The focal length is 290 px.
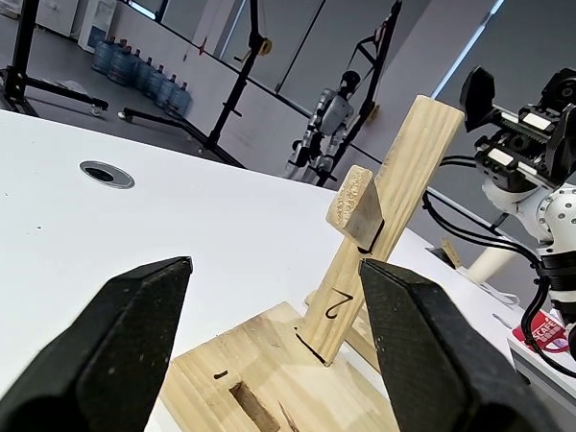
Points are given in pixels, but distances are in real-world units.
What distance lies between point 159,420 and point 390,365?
15.0 cm

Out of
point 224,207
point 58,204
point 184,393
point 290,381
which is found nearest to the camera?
point 184,393

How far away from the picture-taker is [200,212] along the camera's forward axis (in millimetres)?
399

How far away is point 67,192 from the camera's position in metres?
0.287

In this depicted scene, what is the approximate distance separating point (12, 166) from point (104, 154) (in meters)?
0.125

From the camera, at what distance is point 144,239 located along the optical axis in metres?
0.288

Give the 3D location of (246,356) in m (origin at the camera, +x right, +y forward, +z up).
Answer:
(-0.028, 0.190, -0.096)

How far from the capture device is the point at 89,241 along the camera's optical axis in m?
0.247

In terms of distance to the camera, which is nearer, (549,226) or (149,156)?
(549,226)

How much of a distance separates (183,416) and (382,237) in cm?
16.8

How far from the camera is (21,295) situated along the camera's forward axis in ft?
0.575

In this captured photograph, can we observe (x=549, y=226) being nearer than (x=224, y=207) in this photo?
Yes

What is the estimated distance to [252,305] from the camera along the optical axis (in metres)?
0.288

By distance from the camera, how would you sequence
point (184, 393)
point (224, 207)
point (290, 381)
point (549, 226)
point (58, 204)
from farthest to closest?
point (224, 207) → point (549, 226) → point (58, 204) → point (290, 381) → point (184, 393)

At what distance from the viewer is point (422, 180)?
0.205 metres

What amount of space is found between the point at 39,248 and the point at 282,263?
0.263 meters

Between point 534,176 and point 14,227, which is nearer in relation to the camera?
point 14,227

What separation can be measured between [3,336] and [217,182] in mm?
406

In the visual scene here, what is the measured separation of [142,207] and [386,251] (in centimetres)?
27.2

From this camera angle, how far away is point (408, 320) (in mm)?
66

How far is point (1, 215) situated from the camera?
0.220m

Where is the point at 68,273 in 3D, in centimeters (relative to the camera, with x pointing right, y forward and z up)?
(-16.1, 20.9, -4.2)

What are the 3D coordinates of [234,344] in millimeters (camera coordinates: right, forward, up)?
(-37, 195, -89)
